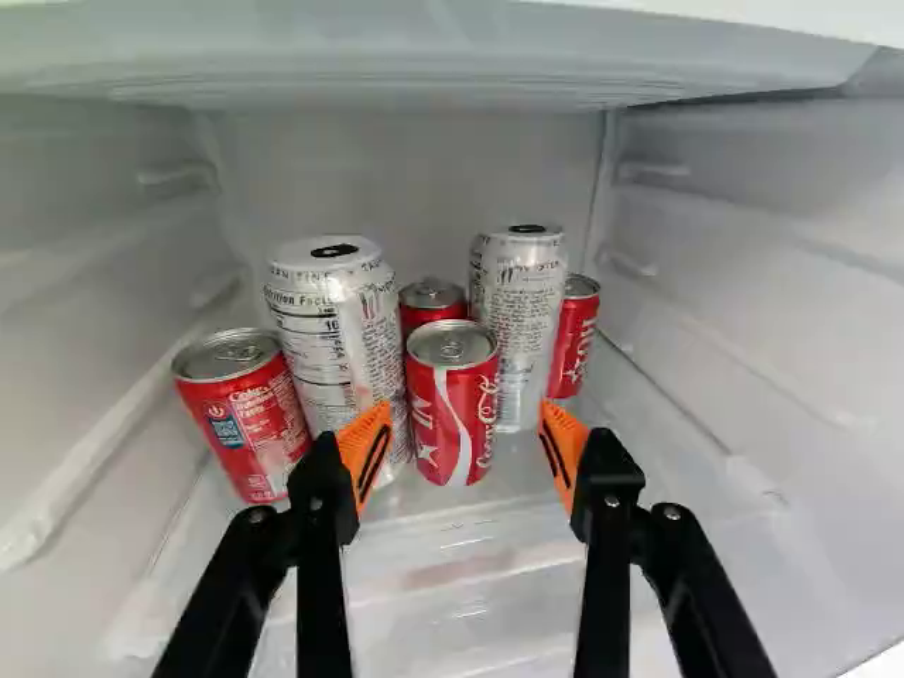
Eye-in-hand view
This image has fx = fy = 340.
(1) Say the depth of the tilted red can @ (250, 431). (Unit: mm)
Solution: 186 mm
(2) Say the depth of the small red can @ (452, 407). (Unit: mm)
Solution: 191 mm
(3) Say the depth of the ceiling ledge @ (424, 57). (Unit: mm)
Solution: 96 mm
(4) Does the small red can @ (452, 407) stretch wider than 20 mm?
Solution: Yes
